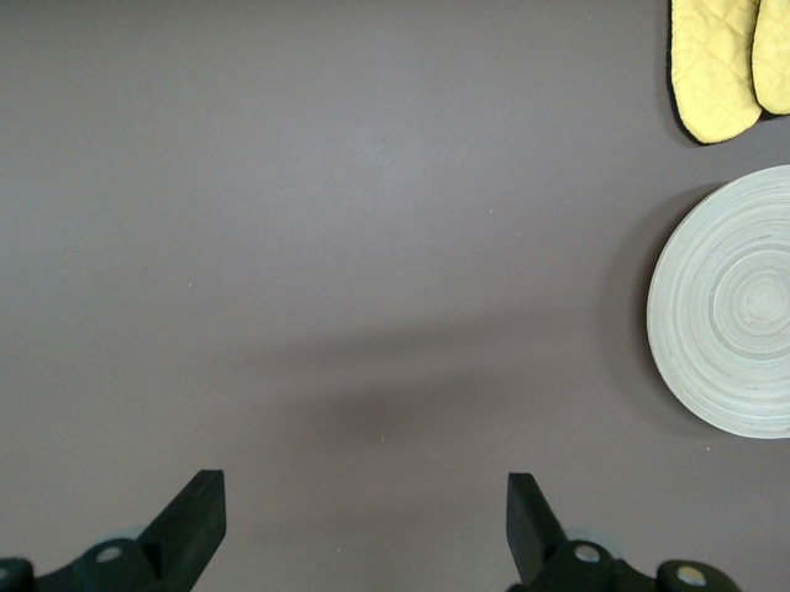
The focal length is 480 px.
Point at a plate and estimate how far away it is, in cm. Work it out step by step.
Position in the image: (720, 286)
Edge pixels: (718, 190), (718, 426)
Size in the image = 426 − 190 = 236 px
Actual size ≈ 26.1 cm
Distance from the camera = focal length × actual size / size in the image = 480 × 26.1 / 236 = 53.1 cm
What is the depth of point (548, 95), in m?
0.505
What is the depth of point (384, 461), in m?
0.557
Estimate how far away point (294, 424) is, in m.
0.549
